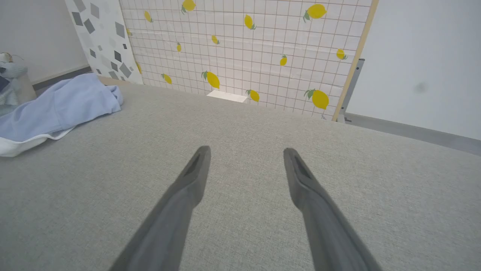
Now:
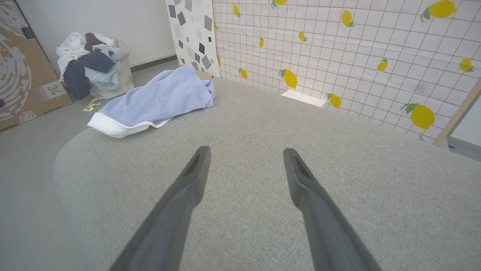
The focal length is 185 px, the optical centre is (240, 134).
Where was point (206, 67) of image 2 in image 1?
[127, 76]
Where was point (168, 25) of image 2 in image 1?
[74, 33]
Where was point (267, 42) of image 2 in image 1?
[184, 46]
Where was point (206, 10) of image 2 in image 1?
[116, 17]
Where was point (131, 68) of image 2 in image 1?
[34, 85]
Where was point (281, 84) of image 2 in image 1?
[205, 85]
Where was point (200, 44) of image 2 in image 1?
[116, 52]
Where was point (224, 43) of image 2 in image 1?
[142, 49]
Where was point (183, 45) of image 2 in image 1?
[96, 54]
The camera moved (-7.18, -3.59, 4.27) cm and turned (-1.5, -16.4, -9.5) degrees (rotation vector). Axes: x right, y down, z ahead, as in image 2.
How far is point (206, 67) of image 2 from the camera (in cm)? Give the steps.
Match in image 1: (127, 76)
Lens distortion: small
With the camera's turn undone = (127, 76) rotated by (1.5, 16.4, 9.5) degrees = (199, 65)
Shift in x = 199 − 206 = -7 px, too small to triangulate
Depth by eye ≈ 142.0 cm
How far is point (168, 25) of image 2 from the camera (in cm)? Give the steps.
Match in image 1: (74, 33)
Lens distortion: too large to triangulate
Depth by eye ≈ 181.2 cm
